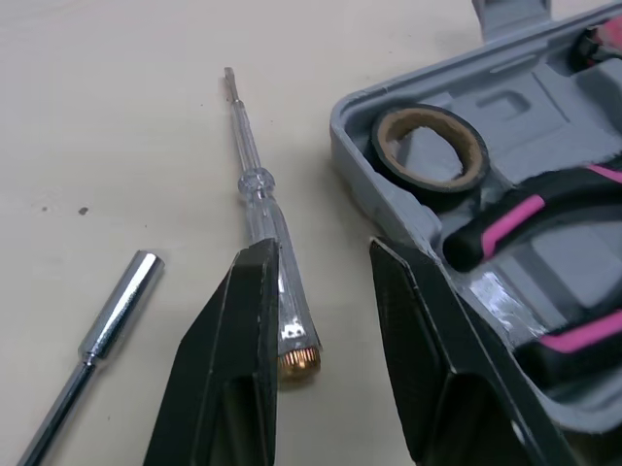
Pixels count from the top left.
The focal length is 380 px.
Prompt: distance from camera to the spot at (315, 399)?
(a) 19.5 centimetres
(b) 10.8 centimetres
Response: (b) 10.8 centimetres

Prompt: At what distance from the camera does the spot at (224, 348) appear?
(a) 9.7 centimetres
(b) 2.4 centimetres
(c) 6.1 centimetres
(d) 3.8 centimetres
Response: (c) 6.1 centimetres

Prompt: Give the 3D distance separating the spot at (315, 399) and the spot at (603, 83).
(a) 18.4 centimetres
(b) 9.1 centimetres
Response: (a) 18.4 centimetres

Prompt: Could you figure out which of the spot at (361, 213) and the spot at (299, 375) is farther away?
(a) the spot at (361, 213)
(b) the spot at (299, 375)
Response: (a) the spot at (361, 213)

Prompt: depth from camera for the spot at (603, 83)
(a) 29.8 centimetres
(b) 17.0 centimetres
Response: (b) 17.0 centimetres

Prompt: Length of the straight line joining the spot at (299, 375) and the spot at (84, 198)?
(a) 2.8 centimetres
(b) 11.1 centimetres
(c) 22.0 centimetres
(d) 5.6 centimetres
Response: (b) 11.1 centimetres

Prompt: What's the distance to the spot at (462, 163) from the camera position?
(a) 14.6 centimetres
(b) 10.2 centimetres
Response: (a) 14.6 centimetres

